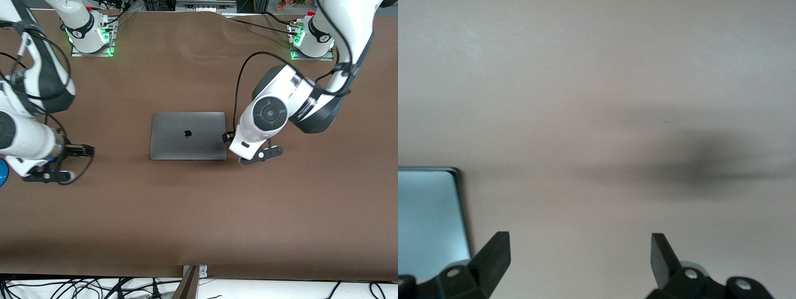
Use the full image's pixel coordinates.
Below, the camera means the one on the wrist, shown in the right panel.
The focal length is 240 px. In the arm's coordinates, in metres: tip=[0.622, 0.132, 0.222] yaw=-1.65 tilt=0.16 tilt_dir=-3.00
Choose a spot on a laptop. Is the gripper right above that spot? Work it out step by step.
Laptop: at (426, 215)
Spot straight below the gripper: (584, 149)
Gap right in the image ≈ -0.265 m
Gap up in the image ≈ -0.104 m
Image right, in the arm's axes = (cos(yaw), sin(yaw)) = (cos(-1.65), sin(-1.65)) = (-0.079, -0.997)
Image up, in the arm's axes = (-sin(yaw), cos(yaw)) = (0.997, -0.079)
Move = gap right * image right + gap up * image up = -0.265 * (-0.079, -0.997) + (-0.104) * (0.997, -0.079) = (-0.083, 0.272) m
Goal = tip + move = (0.622, 0.132) + (-0.083, 0.272) = (0.539, 0.404) m
Distance to move = sqrt((-0.083)^2 + 0.272^2) = 0.284 m
Lined up (within 0.02 m)? 0.284 >= 0.02, so no
